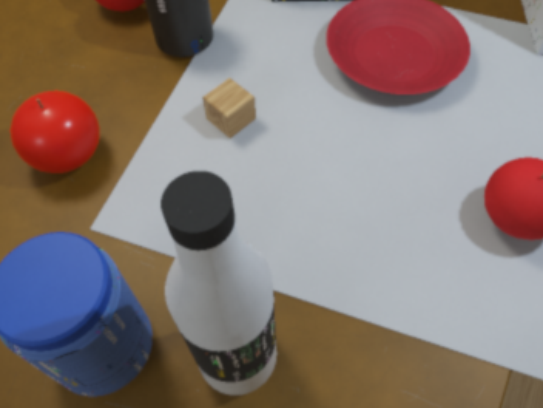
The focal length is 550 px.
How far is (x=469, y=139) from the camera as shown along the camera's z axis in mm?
525

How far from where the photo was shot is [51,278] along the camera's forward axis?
331 mm

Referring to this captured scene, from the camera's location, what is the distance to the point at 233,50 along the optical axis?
0.592m

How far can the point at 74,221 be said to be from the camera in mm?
492

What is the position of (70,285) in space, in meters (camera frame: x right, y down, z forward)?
(-0.118, 0.047, 0.329)

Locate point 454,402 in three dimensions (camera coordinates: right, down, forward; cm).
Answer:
(13.3, 14.3, 41.0)

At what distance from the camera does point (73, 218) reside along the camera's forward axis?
0.494m

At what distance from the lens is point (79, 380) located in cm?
37.4

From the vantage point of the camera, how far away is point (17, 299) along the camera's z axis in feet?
1.069

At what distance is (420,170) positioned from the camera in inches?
20.04

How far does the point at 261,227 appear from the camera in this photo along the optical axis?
48.3cm

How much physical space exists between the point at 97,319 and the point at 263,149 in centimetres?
24.7

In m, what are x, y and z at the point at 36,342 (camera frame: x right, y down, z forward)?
(-0.130, 0.076, 0.314)
